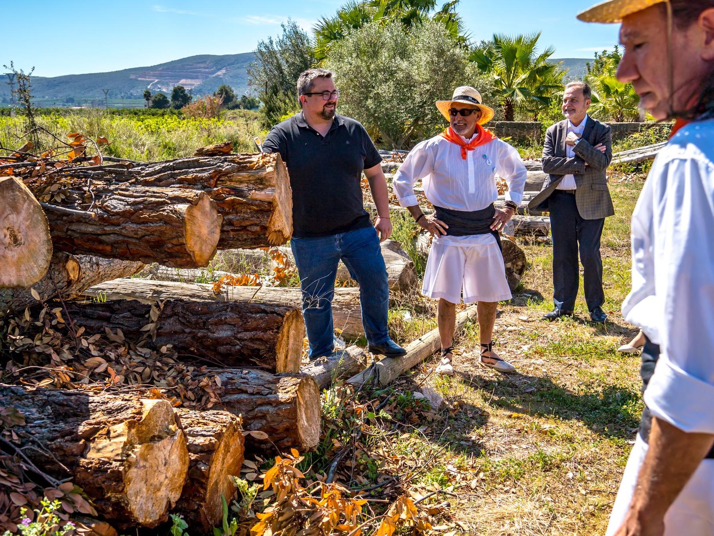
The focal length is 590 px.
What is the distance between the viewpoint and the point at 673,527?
4.04 feet

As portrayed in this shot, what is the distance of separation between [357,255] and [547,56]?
2226 cm

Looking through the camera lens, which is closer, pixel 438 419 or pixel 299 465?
pixel 299 465

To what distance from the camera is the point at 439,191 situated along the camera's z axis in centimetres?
470

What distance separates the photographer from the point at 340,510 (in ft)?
8.36

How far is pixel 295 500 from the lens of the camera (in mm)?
2533

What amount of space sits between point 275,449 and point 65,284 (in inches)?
70.7

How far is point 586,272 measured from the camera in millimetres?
5948

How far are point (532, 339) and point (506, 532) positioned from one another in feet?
9.26

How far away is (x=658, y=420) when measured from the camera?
3.59 ft

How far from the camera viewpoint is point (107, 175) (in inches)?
140

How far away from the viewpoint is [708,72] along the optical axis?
1093 mm

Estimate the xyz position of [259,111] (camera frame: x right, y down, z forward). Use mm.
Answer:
(-4650, -7457, 28242)

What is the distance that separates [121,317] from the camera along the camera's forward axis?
3.57 m

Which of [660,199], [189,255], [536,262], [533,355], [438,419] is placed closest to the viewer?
[660,199]

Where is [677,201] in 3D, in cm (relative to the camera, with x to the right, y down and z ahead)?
(57, -12, 103)

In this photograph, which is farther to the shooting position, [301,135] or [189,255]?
[301,135]

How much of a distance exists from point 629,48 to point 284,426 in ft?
8.03

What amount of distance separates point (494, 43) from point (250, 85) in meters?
12.6

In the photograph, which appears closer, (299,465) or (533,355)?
(299,465)

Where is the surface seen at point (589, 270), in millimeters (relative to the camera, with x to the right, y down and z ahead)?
(2360, 28, 5916)

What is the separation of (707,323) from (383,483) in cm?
255

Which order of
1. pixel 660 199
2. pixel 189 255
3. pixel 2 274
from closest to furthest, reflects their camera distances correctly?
pixel 660 199 < pixel 2 274 < pixel 189 255
